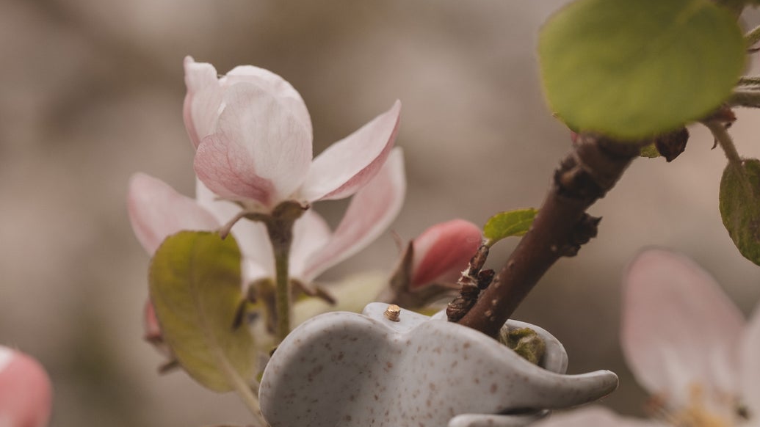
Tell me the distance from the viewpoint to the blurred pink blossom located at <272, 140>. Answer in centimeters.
around 25.1cm
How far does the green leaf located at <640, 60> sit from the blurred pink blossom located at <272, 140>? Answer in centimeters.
around 6.5cm
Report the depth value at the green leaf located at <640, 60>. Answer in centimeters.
around 20.6cm
